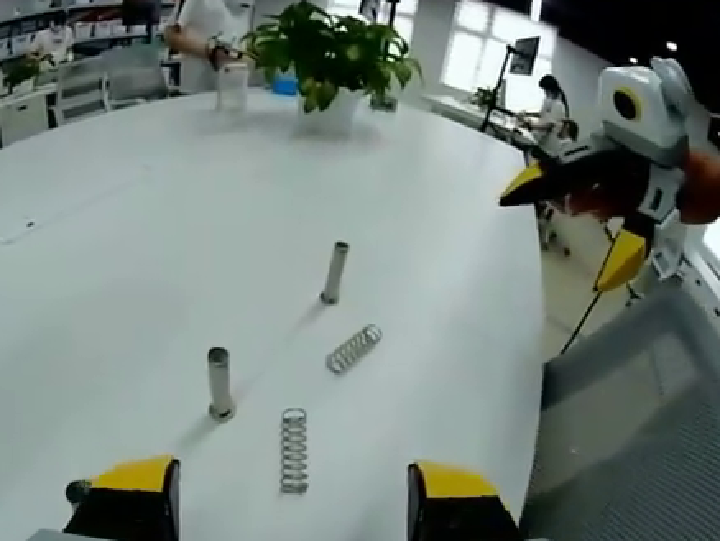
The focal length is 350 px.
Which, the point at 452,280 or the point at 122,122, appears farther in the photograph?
the point at 122,122

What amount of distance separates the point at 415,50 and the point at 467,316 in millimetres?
5681

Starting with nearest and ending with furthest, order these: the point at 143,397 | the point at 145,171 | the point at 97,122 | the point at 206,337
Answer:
the point at 143,397, the point at 206,337, the point at 145,171, the point at 97,122

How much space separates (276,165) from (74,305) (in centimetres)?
40.5

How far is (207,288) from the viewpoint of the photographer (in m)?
0.28

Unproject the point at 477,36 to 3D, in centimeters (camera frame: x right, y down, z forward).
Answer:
(193.0, -353.5, 419.6)

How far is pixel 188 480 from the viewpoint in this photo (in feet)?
0.49

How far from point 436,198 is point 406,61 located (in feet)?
1.22

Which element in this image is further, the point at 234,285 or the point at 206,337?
the point at 234,285

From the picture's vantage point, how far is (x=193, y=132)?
0.66 metres

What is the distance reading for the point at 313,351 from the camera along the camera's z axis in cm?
25.5

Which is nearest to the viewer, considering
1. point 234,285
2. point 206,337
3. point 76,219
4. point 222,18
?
point 206,337

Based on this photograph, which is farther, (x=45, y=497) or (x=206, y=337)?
(x=206, y=337)

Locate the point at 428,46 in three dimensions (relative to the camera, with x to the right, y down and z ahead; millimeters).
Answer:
(1213, -3508, 4590)

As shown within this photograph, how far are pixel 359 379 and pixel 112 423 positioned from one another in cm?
17.4

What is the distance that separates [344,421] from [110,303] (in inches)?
8.39

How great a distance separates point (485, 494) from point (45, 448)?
0.775 feet

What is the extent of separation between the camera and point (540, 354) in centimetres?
32.2

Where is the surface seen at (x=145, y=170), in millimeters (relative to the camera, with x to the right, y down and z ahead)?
(-330, -170, 459)

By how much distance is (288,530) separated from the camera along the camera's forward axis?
14.5 cm

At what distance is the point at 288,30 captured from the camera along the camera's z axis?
599 mm

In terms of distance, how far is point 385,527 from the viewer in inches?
6.28

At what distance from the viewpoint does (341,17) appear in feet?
2.05
